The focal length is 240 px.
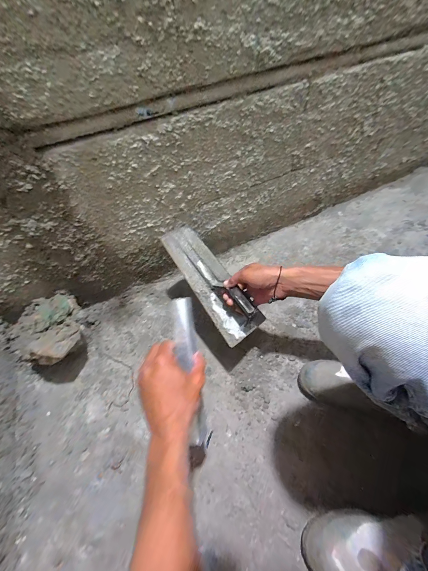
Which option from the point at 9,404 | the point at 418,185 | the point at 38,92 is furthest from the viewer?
the point at 418,185

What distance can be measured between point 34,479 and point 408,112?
4.154 ft

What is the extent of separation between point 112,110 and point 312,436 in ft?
2.380

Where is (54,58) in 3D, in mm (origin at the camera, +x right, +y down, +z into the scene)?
(-212, -303, 318)

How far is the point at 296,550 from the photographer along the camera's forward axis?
0.417m

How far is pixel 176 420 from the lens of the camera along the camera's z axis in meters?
0.298

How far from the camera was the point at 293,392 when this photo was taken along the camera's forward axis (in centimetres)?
55.6

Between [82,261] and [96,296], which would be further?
[96,296]

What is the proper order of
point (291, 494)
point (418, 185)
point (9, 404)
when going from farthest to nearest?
point (418, 185) → point (9, 404) → point (291, 494)

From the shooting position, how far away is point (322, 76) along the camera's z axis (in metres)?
0.486

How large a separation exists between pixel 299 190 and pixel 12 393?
92.5cm

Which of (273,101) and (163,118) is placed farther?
(273,101)

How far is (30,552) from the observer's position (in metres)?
0.434

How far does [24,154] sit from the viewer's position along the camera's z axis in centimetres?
38.3

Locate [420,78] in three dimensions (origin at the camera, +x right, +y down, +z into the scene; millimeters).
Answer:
(503, -504, 580)

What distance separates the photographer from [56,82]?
1.100 feet

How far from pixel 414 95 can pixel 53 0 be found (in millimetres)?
801

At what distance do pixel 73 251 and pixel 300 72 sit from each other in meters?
0.602

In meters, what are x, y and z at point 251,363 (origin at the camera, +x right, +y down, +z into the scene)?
(0.094, 0.195, 0.594)

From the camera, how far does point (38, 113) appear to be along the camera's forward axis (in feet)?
1.154

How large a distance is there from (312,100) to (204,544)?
2.947ft

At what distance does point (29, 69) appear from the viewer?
1.035 feet

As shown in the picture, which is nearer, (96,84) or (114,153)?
(96,84)
